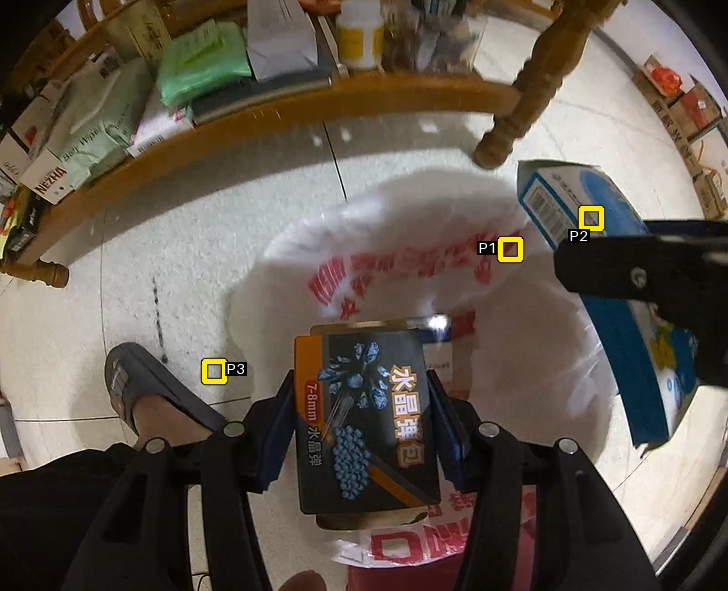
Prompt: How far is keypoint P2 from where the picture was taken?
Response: around 6.8 cm

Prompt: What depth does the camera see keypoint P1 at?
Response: around 19.4 cm

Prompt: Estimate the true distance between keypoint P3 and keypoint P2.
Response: around 42.4 cm

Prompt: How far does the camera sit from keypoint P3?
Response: around 35.2 cm

